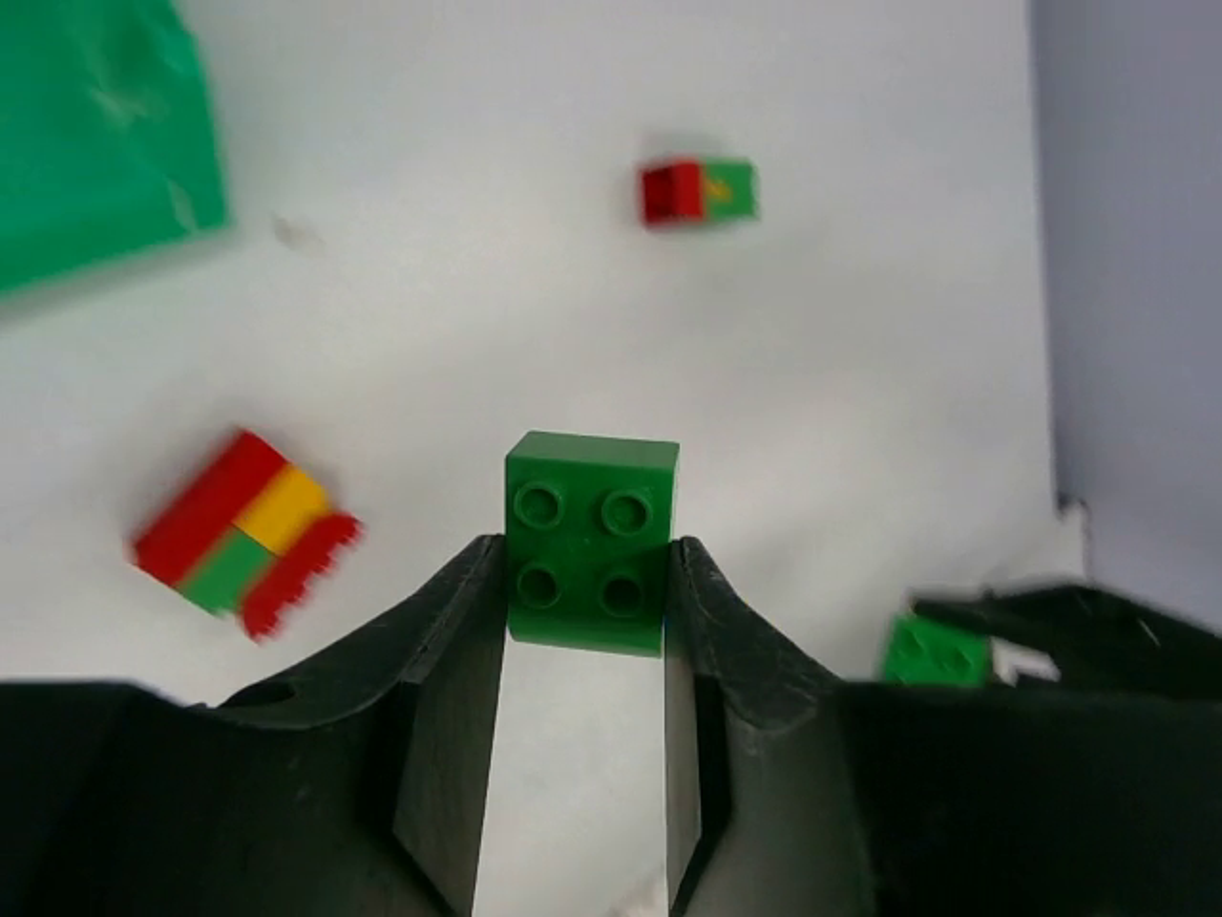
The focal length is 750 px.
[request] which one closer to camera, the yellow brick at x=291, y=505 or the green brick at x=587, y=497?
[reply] The closer one is the green brick.
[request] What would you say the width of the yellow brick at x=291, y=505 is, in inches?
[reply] 0.9 in wide.
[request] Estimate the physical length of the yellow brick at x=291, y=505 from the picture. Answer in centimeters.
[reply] 3.2 cm, roughly.
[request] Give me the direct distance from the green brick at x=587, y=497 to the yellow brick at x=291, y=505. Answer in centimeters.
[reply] 20.3 cm or so.
